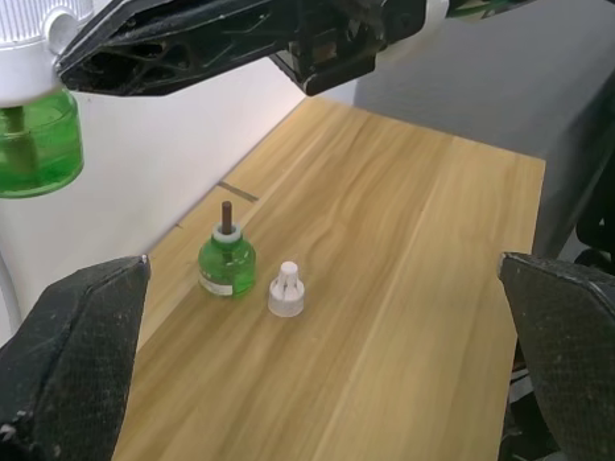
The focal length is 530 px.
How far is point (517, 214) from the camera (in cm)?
51.8
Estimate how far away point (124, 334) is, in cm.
8.8
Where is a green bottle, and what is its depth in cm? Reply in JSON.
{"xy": [227, 255], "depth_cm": 39.2}
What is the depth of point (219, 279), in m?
0.402
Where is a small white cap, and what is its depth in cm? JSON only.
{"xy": [287, 297], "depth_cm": 39.1}
